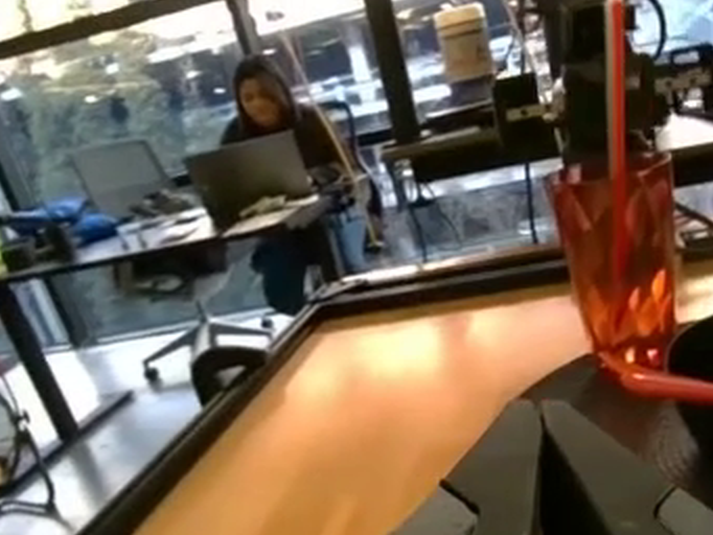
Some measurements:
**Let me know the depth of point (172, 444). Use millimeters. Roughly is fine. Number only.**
582

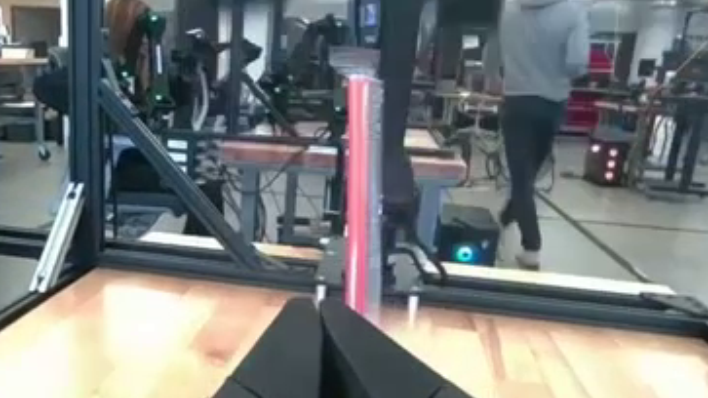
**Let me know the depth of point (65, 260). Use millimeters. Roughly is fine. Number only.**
697

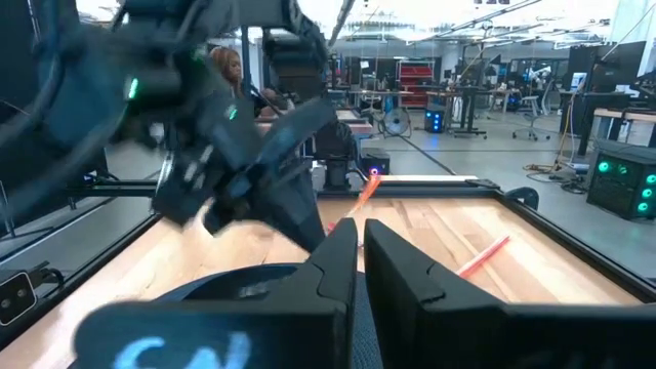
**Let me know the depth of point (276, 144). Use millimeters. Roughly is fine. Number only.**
226

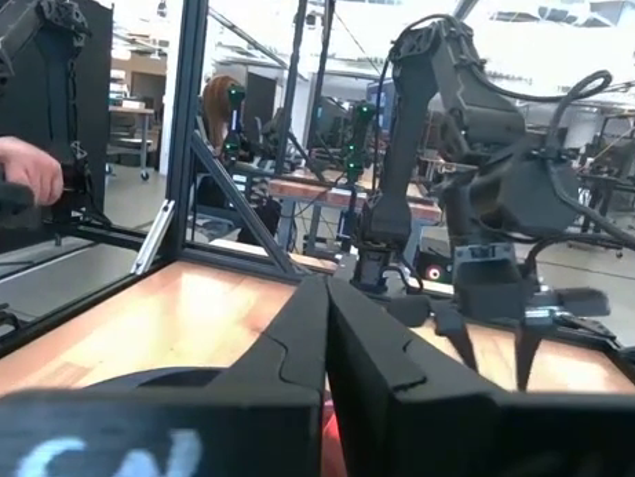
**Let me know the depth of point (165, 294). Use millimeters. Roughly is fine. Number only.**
627

